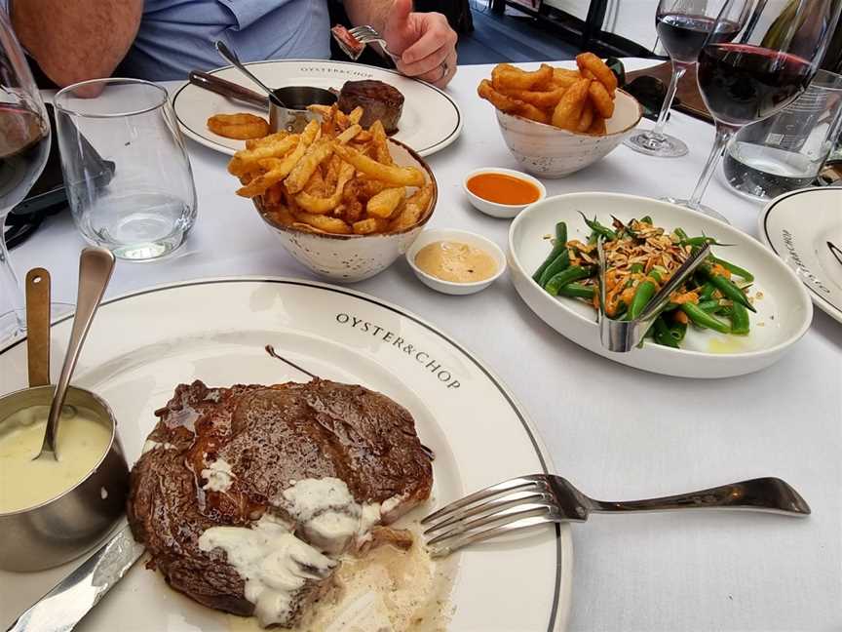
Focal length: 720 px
Question: Who's farther from the camera here, the silver fork at column 576, row 506 or the speckled ceramic bowl at column 354, row 246?
[1] the silver fork
[2] the speckled ceramic bowl
Answer: 2

Question: The small plate with steak at column 356, row 85 is how far from the camera?
[1] 484.6 centimetres
[2] 255.4 centimetres
[3] 134.6 centimetres
[4] 70.9 centimetres
Answer: 4

Question: Find the distance between the white dinner plate at column 696, row 345 and the camera.
[1] 51.6 centimetres
[2] 24.1 centimetres
[3] 11.3 centimetres
Answer: 1

Question: Is pixel column 793, row 234 at less than 88 centimetres from the camera?
[1] Yes
[2] No
Answer: 1

Question: What's the range from the camera to the spoon in sauce pot at column 82, row 323?
[1] 83.0 centimetres
[2] 41.5 centimetres
Answer: 2

Question: Let me know the depth of the bowl of french fries at column 337, row 193.
[1] 49.3 centimetres
[2] 24.1 centimetres
Answer: 1

